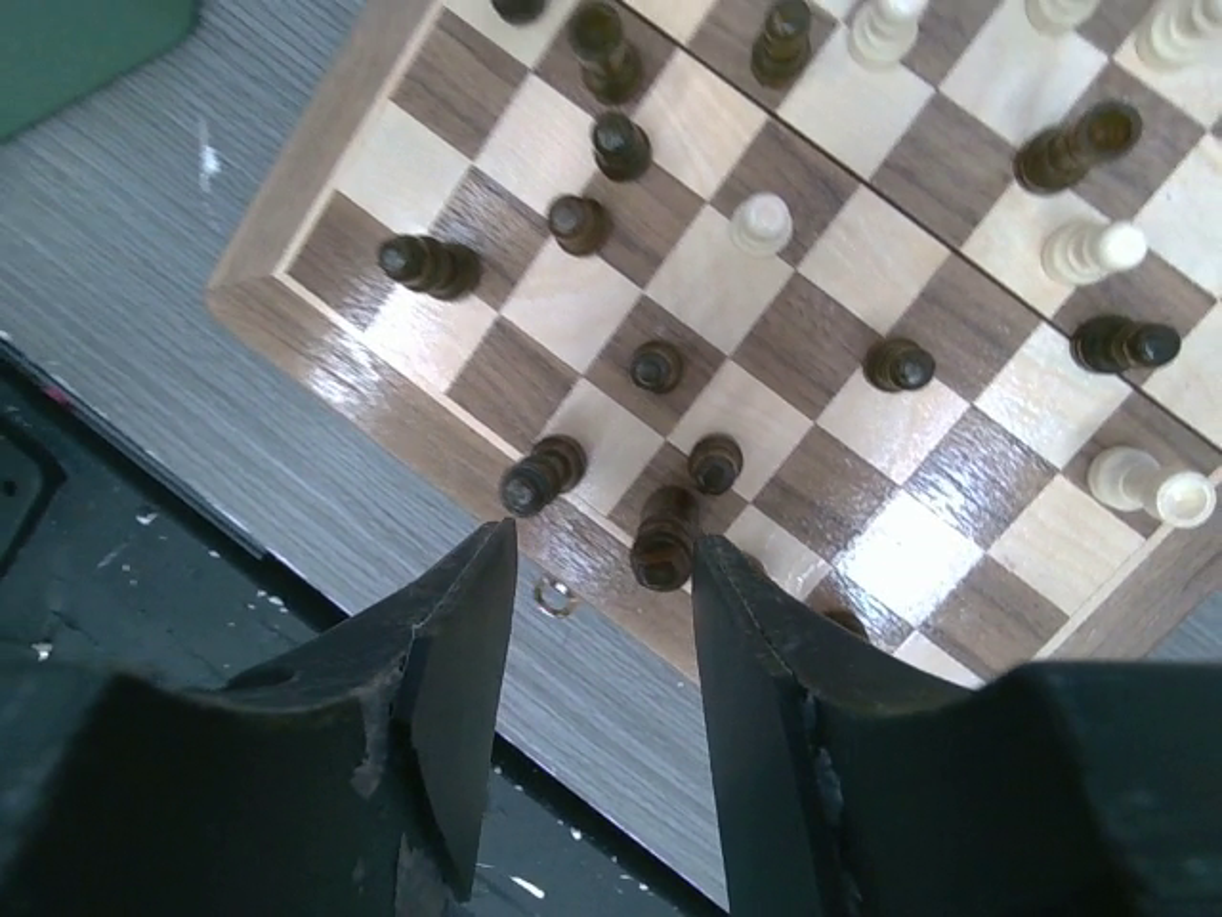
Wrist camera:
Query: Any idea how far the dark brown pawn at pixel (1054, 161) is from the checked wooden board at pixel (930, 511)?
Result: In the real scene, the dark brown pawn at pixel (1054, 161) and the checked wooden board at pixel (930, 511) are separated by 9.4 centimeters, point to point.
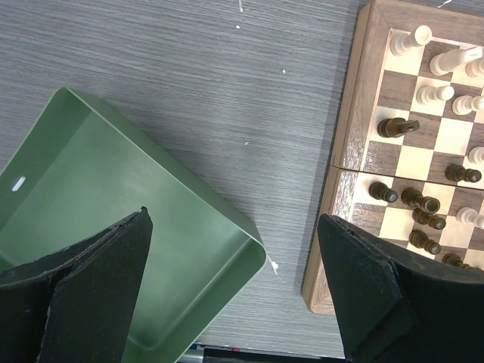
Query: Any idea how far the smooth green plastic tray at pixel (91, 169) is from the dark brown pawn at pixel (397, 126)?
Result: In the real scene, the smooth green plastic tray at pixel (91, 169) and the dark brown pawn at pixel (397, 126) are separated by 26.3 centimeters, point to point.
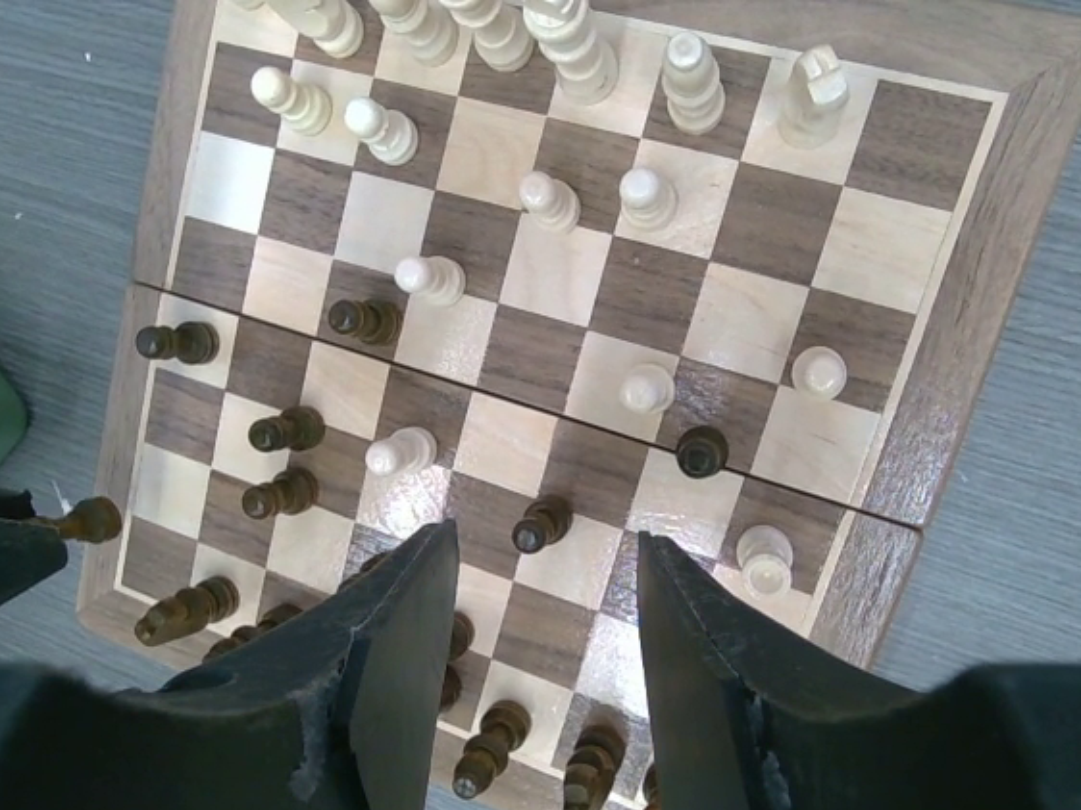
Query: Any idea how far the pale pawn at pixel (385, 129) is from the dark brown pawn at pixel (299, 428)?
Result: In the real scene, the pale pawn at pixel (385, 129) and the dark brown pawn at pixel (299, 428) are separated by 9.9 centimeters, point to point.
